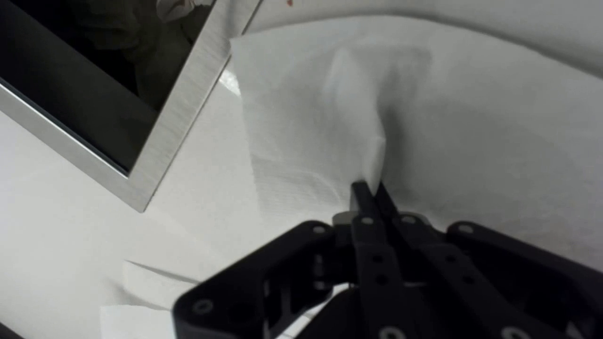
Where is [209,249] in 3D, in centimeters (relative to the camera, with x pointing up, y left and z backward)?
(-4.9, 5.8, -21.3)

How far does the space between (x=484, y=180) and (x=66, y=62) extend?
0.278 meters

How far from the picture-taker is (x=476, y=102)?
0.150 metres

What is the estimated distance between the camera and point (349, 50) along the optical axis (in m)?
0.150

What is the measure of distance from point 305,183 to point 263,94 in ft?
0.159

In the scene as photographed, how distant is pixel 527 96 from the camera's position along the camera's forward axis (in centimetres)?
14.4

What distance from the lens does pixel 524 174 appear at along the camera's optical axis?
157mm

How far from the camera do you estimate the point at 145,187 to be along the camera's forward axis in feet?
0.662

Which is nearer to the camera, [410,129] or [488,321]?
[488,321]

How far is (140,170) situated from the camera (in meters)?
0.197

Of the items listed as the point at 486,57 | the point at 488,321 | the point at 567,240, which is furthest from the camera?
the point at 567,240

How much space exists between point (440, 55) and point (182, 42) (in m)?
0.309

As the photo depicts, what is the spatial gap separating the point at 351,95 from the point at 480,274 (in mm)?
92

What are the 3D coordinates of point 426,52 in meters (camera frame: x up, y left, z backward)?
(0.050, -0.052, -0.145)

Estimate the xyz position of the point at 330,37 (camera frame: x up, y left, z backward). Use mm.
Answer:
(58, -12, -150)

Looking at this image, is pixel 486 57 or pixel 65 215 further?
pixel 65 215

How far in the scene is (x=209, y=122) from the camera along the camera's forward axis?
18.0 centimetres

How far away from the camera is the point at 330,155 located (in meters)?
0.167

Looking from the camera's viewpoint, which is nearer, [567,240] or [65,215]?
[567,240]

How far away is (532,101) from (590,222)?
0.063m

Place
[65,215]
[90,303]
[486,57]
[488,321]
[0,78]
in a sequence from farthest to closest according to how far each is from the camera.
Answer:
[90,303]
[65,215]
[0,78]
[486,57]
[488,321]

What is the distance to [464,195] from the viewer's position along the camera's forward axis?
0.544 feet

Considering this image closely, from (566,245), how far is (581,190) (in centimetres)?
2.8
